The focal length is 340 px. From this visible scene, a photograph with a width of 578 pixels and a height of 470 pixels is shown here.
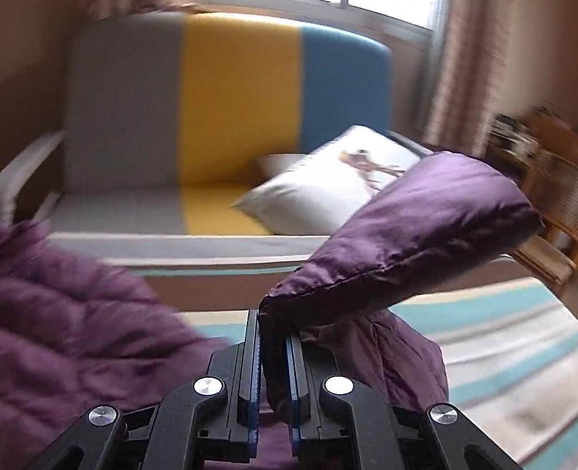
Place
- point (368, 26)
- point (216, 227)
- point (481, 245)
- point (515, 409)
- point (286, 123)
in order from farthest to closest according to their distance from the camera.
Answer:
point (368, 26)
point (286, 123)
point (216, 227)
point (515, 409)
point (481, 245)

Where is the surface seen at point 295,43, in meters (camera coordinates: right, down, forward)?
(0.028, -0.626, 0.976)

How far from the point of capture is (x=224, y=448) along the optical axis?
0.202ft

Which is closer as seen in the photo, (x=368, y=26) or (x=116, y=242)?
(x=116, y=242)

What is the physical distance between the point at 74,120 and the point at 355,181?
0.803 m

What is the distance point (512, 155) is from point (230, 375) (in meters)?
1.775

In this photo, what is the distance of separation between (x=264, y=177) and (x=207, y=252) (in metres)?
0.642

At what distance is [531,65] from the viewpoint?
149.6cm

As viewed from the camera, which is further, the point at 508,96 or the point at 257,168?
the point at 508,96

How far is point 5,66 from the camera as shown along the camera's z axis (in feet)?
2.738

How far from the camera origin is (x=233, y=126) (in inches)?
38.92

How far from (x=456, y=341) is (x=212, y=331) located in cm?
25.3

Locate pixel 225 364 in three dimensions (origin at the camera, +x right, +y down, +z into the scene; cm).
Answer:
(-1.7, 3.6, 8.8)

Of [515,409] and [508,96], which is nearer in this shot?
[515,409]

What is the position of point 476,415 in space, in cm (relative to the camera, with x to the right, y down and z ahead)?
(17.0, 15.9, 23.6)

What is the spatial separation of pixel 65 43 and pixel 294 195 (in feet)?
3.469

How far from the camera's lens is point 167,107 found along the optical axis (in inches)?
35.28

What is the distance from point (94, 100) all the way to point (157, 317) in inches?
33.88

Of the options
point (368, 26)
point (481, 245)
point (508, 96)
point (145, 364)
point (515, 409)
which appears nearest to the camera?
point (481, 245)

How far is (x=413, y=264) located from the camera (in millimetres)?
93

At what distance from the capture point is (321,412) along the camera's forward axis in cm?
7.3

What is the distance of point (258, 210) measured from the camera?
701mm

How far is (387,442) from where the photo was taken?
57mm
